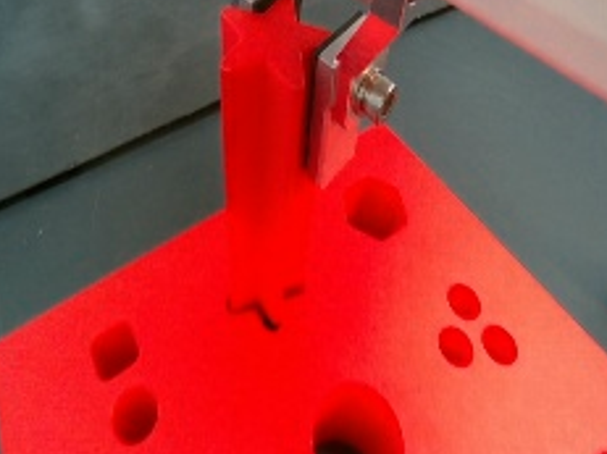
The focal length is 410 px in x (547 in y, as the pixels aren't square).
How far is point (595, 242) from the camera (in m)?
0.279
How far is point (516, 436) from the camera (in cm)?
16.1
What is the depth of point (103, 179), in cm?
29.9
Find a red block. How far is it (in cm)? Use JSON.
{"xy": [140, 410], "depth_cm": 17.3}
